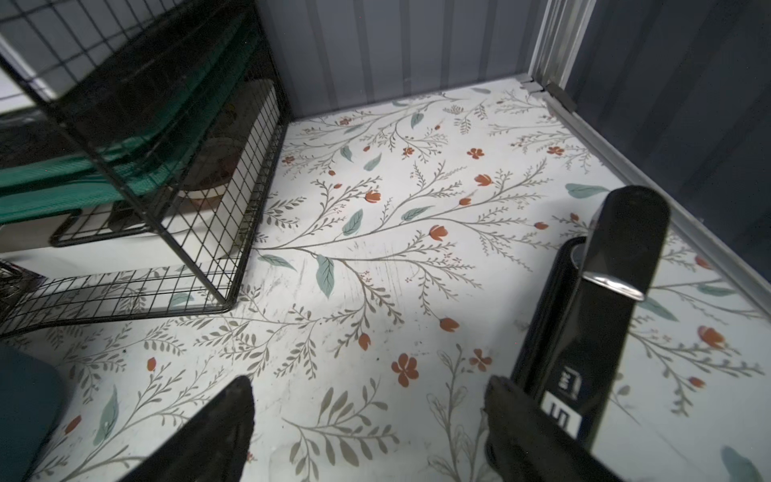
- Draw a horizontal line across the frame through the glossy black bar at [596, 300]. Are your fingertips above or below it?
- below
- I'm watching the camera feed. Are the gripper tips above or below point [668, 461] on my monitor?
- above
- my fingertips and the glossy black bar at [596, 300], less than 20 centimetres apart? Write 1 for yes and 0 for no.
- 1
